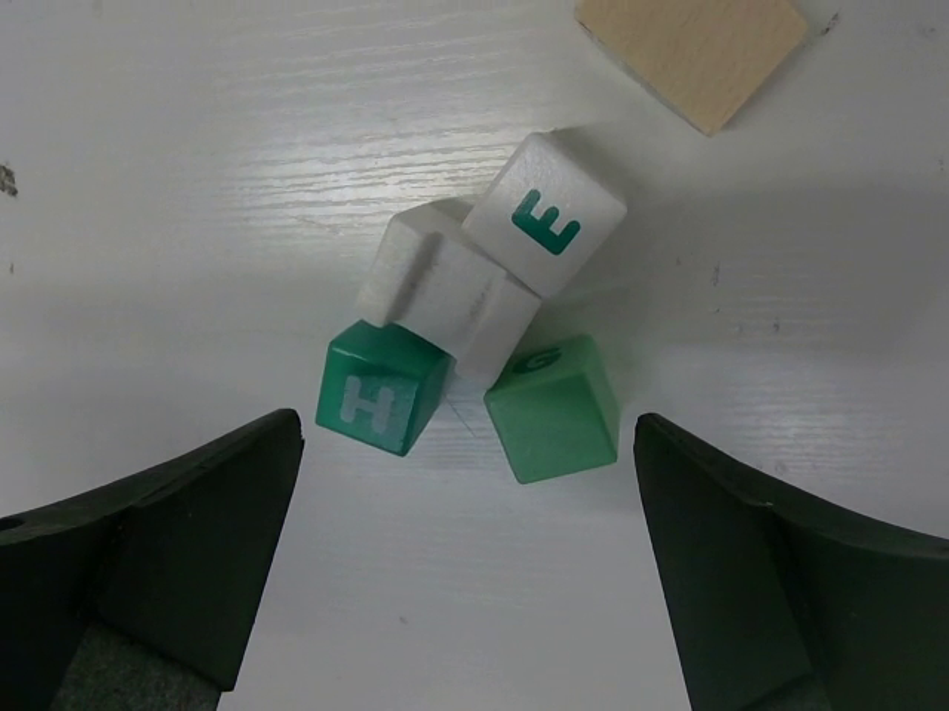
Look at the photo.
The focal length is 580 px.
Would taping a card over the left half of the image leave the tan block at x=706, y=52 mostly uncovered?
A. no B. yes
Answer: B
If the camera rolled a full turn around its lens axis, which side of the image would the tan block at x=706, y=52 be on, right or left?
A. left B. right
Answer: B
